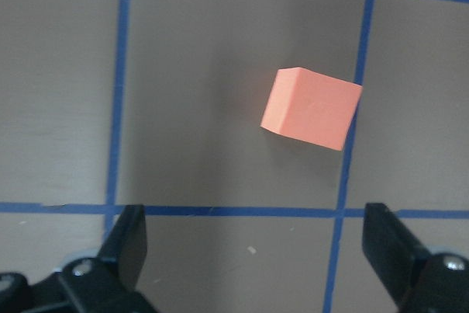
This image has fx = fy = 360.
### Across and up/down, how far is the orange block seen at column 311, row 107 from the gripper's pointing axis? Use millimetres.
right: 57 millimetres, up: 22 millimetres

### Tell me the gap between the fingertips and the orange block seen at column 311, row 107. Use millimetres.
174 millimetres

